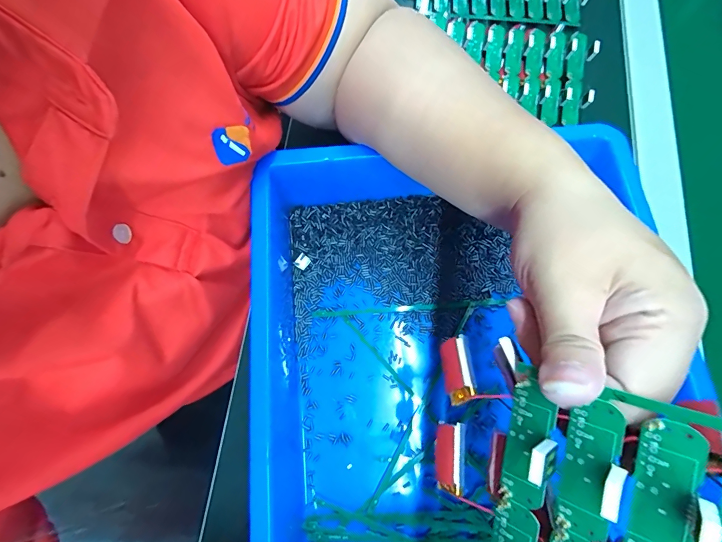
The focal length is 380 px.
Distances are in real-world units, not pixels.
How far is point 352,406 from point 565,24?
0.462 meters

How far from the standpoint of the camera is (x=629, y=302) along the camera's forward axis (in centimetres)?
13.9

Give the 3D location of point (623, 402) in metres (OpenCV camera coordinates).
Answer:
(0.090, 0.045, 0.130)

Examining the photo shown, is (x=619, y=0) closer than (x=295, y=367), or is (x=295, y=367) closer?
(x=295, y=367)

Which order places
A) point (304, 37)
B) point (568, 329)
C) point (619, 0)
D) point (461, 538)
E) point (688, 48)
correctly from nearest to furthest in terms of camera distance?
1. point (568, 329)
2. point (304, 37)
3. point (461, 538)
4. point (619, 0)
5. point (688, 48)

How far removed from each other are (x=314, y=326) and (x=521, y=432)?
0.678 feet

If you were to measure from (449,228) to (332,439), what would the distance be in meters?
0.208

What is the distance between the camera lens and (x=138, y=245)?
23.3 cm

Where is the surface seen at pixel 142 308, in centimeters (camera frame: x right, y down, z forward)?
(-13.1, 2.2, 22.8)

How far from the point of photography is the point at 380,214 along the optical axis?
35.3 centimetres

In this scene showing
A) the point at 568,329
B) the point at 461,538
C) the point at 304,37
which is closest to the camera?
the point at 568,329

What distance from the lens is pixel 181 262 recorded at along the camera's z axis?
0.251 m

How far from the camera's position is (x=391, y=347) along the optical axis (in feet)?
1.061

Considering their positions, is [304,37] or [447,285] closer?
[304,37]

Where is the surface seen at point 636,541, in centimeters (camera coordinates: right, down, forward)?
(9.0, 8.9, 12.5)

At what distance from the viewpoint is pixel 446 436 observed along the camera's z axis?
7.25 inches

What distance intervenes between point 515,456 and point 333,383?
0.185 metres

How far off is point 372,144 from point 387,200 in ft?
0.268

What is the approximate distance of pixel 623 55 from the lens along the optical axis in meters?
0.437

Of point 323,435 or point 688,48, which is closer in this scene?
point 323,435

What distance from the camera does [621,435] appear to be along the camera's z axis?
129 mm

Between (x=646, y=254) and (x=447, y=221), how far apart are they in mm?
215

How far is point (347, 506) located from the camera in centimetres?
28.7
